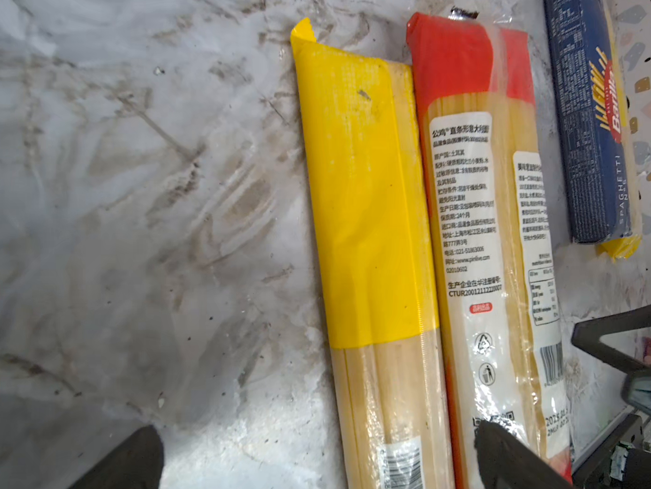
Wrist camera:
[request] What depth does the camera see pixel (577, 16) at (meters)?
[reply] 0.350 metres.
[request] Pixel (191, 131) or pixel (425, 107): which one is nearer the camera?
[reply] Pixel (191, 131).
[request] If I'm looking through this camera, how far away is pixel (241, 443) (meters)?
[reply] 0.136 metres.
